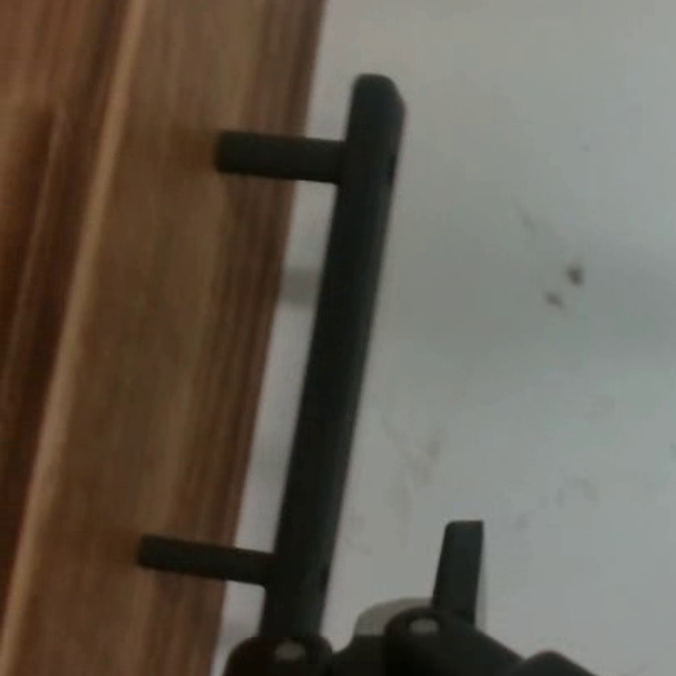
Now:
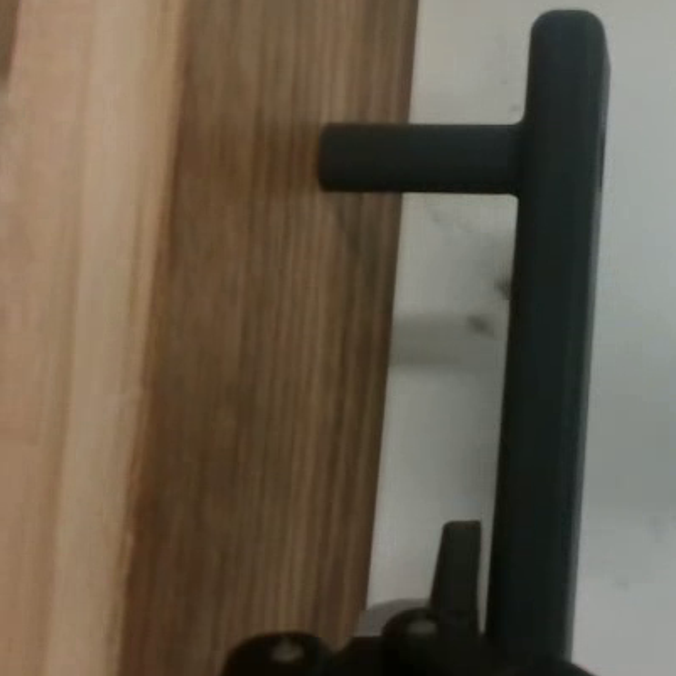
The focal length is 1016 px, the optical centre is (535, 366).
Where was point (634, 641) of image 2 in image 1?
[651, 524]
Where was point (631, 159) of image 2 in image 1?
[670, 190]
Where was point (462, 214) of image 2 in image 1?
[546, 220]
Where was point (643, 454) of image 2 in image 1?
[665, 396]
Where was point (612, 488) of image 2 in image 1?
[642, 418]
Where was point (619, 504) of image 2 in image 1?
[646, 430]
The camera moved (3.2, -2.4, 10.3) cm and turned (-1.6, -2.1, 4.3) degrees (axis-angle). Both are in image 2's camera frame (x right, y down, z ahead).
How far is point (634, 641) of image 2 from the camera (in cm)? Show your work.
In image 1: (651, 524)
Lens distortion: small
Corrected for the turn = (651, 524) rotated by (1.6, 2.1, -4.3) degrees = (699, 485)
Shift in y = 485 − 641 = -156 px
Pixels from centre = 485 − 366 = 119 px
Depth = (focal length × move down − pixels from centre × move ahead) ÷ shift = (1016 × (-2.4) − 119 × 10.3) ÷ (-156) = (-2438.4 − 1225.7) ÷ (-156) = -3664.1 ÷ (-156) = 23.5 cm
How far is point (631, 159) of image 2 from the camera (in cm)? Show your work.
In image 1: (670, 190)
Lens distortion: small
Corrected for the turn = (670, 190) rotated by (1.6, 2.1, -4.3) degrees = (694, 148)
Shift in x = 694 − 631 = 63 px
Pixels from centre = 694 − 535 = 159 px
Depth = (focal length × move right − pixels from centre × move ahead) ÷ shift = (1016 × 3.2 − 159 × 10.3) ÷ 63 = (3251.2 − 1637.7) ÷ 63 = 1613.5 ÷ 63 = 25.6 cm
